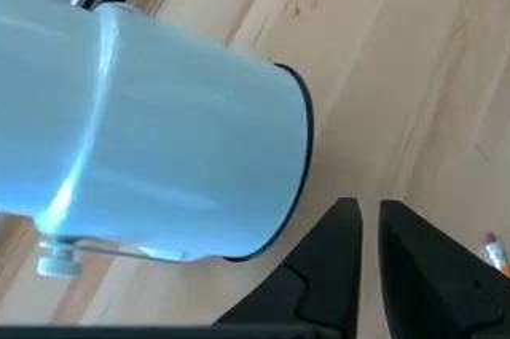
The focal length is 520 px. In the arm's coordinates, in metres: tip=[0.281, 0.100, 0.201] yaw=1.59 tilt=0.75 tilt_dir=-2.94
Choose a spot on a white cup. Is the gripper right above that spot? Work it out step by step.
White cup: at (102, 118)
Spot straight below the gripper: (407, 306)
Gap right in the image ~ -0.104 m
Gap up in the image ~ 0.056 m
Image right, in the arm's axes = (cos(yaw), sin(yaw)) = (cos(1.59), sin(1.59)) = (-0.019, 1.000)
Image up, in the arm's axes = (-sin(yaw), cos(yaw)) = (-1.000, -0.019)
Move = gap right * image right + gap up * image up = -0.104 * (-0.019, 1.000) + 0.056 * (-1.000, -0.019) = (-0.054, -0.105) m
Target = tip + move = (0.281, 0.100) + (-0.054, -0.105) = (0.227, -0.005) m
Length of the move = sqrt((-0.054)**2 + (-0.105)**2) = 0.118 m
Lined up (within 0.02 m)? 0.118 >= 0.02, so no
